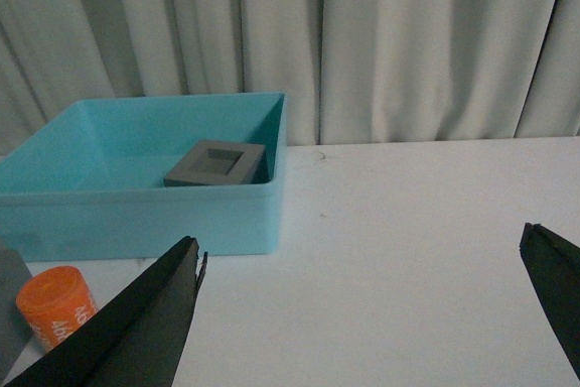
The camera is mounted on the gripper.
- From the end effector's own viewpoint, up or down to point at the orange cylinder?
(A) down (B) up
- A
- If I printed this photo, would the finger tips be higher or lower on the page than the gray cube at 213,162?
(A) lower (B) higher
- A
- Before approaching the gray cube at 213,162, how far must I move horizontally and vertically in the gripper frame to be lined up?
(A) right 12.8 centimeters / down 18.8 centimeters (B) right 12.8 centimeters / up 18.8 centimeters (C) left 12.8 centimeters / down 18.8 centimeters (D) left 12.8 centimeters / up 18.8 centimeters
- C
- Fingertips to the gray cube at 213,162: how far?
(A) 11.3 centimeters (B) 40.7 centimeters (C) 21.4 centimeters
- B
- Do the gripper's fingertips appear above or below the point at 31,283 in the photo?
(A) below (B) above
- B
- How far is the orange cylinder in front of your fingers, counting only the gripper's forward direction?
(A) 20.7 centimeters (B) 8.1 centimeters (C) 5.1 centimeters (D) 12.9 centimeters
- D
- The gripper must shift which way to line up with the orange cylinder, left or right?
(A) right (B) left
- B
